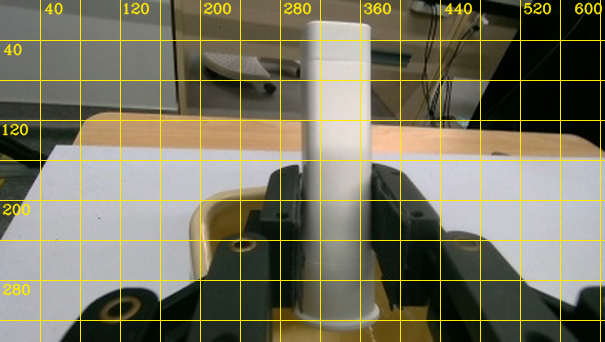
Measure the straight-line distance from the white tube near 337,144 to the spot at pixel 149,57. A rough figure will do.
roughly 1.31 m
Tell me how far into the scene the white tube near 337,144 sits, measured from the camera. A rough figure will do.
roughly 0.09 m
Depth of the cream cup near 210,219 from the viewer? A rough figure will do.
roughly 0.12 m
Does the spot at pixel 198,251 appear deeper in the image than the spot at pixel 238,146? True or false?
false
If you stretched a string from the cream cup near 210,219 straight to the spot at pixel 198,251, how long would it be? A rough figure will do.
roughly 0.03 m
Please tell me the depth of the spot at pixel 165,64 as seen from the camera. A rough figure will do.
roughly 1.22 m
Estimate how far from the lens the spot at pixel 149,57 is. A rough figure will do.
roughly 1.19 m
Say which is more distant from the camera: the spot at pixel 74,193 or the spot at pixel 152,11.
the spot at pixel 152,11
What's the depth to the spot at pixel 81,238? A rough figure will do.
roughly 0.22 m
